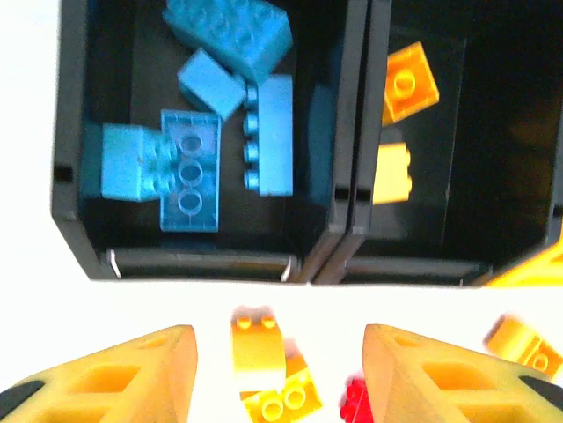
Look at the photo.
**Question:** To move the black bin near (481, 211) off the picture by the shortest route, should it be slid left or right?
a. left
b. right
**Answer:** b

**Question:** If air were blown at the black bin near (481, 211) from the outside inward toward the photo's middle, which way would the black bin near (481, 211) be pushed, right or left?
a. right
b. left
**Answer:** b

